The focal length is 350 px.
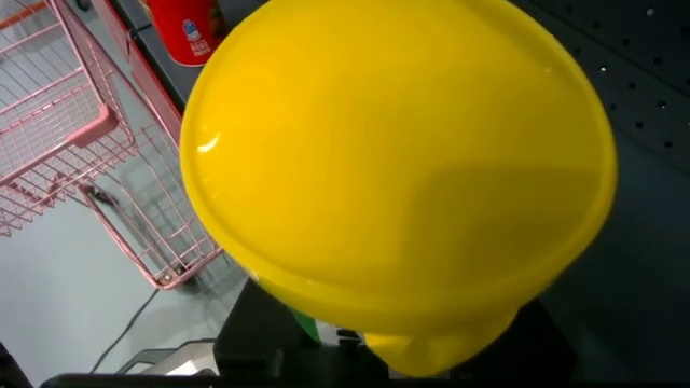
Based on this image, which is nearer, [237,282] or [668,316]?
[668,316]

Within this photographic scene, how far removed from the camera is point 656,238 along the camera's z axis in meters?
0.265

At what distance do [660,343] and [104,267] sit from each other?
1.518m

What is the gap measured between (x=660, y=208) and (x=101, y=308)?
1.510 meters

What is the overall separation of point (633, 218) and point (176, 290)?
1310 mm

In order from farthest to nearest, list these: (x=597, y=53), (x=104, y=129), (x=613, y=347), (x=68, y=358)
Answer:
(x=68, y=358), (x=104, y=129), (x=597, y=53), (x=613, y=347)

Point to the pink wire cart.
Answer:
(74, 128)

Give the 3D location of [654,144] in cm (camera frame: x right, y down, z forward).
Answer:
(24.8, -4.1, 29.0)

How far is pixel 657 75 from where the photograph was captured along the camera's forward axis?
26.8cm

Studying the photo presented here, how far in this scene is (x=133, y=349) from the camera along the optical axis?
119.4 centimetres

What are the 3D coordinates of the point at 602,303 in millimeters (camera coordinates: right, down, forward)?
(175, 74, 247)

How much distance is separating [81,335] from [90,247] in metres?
0.306

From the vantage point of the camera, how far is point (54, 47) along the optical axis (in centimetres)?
182.6

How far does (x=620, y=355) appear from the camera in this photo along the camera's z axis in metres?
0.233

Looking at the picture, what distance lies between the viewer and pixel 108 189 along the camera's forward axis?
1.361 meters

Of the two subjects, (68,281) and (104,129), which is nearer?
(104,129)

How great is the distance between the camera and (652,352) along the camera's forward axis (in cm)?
23.3

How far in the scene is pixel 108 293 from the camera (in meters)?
1.256
